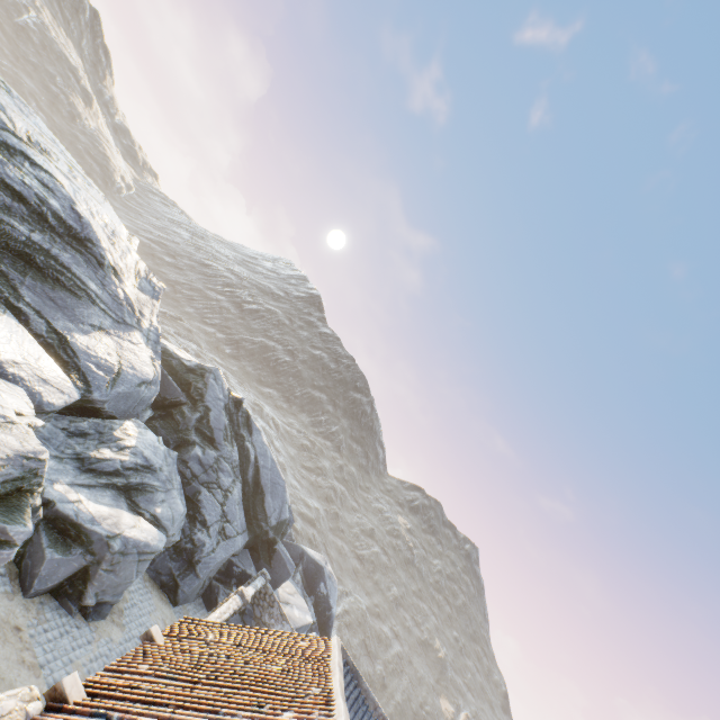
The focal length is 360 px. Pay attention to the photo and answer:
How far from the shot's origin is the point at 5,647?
8.46 meters

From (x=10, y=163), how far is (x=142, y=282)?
7.15m

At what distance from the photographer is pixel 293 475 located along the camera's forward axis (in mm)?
62125

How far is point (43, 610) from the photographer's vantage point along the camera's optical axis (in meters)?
10.0

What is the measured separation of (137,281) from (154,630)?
15.8 m

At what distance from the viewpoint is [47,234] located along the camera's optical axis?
13133 mm

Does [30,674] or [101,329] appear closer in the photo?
[30,674]

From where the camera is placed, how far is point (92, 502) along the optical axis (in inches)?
460

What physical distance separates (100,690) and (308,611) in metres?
22.7

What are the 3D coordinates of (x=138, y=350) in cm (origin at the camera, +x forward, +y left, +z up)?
(1623, 997, 43)

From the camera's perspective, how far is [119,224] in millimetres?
18109

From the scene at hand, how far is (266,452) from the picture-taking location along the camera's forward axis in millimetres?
25484

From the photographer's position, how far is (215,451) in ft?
68.5

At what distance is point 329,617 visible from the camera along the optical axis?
91.7 ft

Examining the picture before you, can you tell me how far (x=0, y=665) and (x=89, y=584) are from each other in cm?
286

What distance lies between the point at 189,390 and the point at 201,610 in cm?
1188

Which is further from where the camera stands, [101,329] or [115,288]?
[115,288]

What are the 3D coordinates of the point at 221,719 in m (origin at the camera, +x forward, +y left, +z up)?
(5.51, 2.13, -5.50)

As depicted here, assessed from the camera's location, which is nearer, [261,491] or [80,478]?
[80,478]

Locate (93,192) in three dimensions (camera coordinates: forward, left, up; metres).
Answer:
(17.12, 12.66, 7.95)

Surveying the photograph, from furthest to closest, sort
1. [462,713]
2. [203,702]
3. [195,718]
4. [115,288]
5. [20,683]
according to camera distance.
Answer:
[462,713] → [115,288] → [20,683] → [203,702] → [195,718]

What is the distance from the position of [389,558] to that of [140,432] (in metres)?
73.5

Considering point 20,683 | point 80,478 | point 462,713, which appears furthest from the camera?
point 462,713
